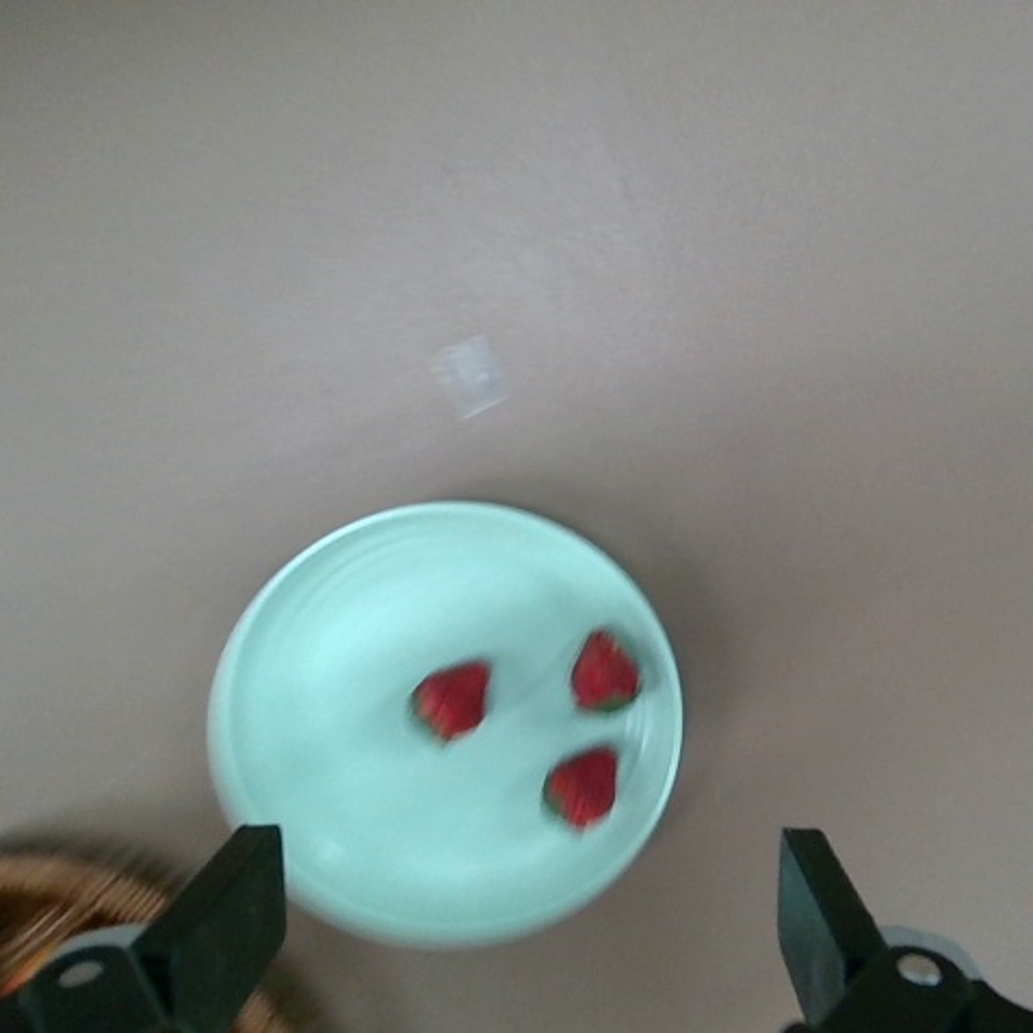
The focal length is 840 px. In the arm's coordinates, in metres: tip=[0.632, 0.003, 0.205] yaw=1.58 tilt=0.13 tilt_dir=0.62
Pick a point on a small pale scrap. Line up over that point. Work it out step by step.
Small pale scrap: pixel (466, 367)
Where the gripper would land: (527, 578)
Error right in the picture: about -0.023 m
Error up in the picture: about 0.091 m
Picture right, in the arm's axes = (cos(yaw), sin(yaw)) = (cos(1.58), sin(1.58)) = (-0.009, 1.000)
Picture up, in the arm's axes = (-sin(yaw), cos(yaw)) = (-1.000, -0.009)
Move = error right * picture right + error up * picture up = -0.023 * (-0.009, 1.000) + 0.091 * (-1.000, -0.009) = (-0.091, -0.024) m
New position = tip + move = (0.632, 0.003) + (-0.091, -0.024) = (0.541, -0.021) m
Distance to move = sqrt((-0.091)^2 + (-0.024)^2) = 0.094 m
Lined up already (within 0.02 m)? 0.094 >= 0.02, so no
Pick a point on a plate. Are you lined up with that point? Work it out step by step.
Plate: pixel (419, 839)
Where the gripper would land: (527, 578)
Error right in the picture: about -0.054 m
Error up in the picture: about -0.120 m
Picture right, in the arm's axes = (cos(yaw), sin(yaw)) = (cos(1.58), sin(1.58)) = (-0.009, 1.000)
Picture up, in the arm's axes = (-sin(yaw), cos(yaw)) = (-1.000, -0.009)
Move = error right * picture right + error up * picture up = -0.054 * (-0.009, 1.000) + (-0.120) * (-1.000, -0.009) = (0.120, -0.053) m
New position = tip + move = (0.632, 0.003) + (0.120, -0.053) = (0.752, -0.050) m
Distance to move = sqrt(0.120^2 + (-0.053)^2) = 0.131 m
Lined up (within 0.02 m)? 0.131 >= 0.02, so no
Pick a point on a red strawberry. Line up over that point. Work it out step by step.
Red strawberry: pixel (577, 791)
Where the gripper would land: (527, 578)
Error right in the picture: about 0.018 m
Error up in the picture: about -0.091 m
Picture right, in the arm's axes = (cos(yaw), sin(yaw)) = (cos(1.58), sin(1.58)) = (-0.009, 1.000)
Picture up, in the arm's axes = (-sin(yaw), cos(yaw)) = (-1.000, -0.009)
Move = error right * picture right + error up * picture up = 0.018 * (-0.009, 1.000) + (-0.091) * (-1.000, -0.009) = (0.091, 0.019) m
New position = tip + move = (0.632, 0.003) + (0.091, 0.019) = (0.723, 0.022) m
Distance to move = sqrt(0.091^2 + 0.019^2) = 0.093 m
Lined up already (within 0.02 m)? 0.093 >= 0.02, so no
